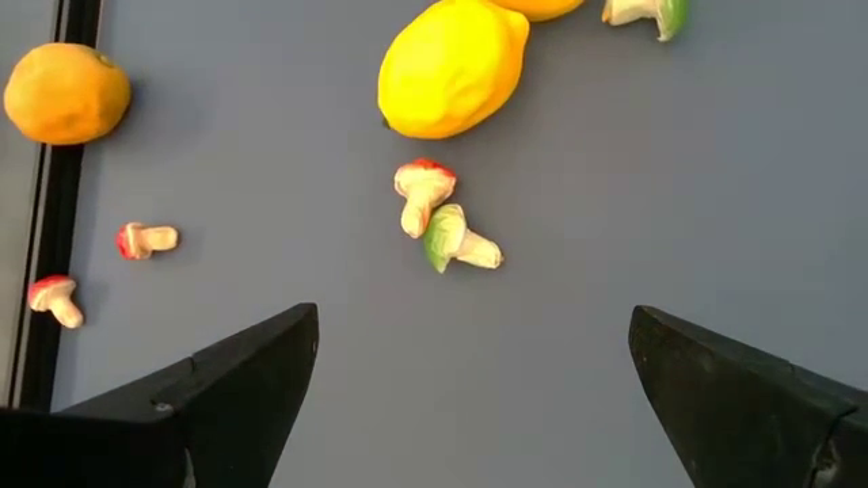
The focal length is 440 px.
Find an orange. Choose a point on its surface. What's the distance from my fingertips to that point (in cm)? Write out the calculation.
Where the fingertips would meet: at (478, 325), depth ≈ 11.0 cm
Orange: at (65, 92), depth ≈ 27.0 cm
Ahead = object depth − fingertip depth = 27.0 − 11.0 = 16.0 cm
Right of the fingertips ≈ -24.1 cm
Down from the fingertips ≈ -11.6 cm
Straight-line distance = √(ahead² + right² + down²) = √(16.0² + (-24.1)² + (-11.6)²) = 31.2 cm
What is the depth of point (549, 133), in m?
0.203
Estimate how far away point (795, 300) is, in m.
0.165
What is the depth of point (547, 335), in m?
0.196
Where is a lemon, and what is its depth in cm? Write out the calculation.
Position in the image: (452, 68)
Edge pixels: (380, 69), (522, 69)
Size in the image = 522 − 380 = 142 px
Real size ≈ 6.1 cm
Depth = focal length × real size ÷ size in the image = 440 × 6.1 ÷ 142 = 18.9 cm
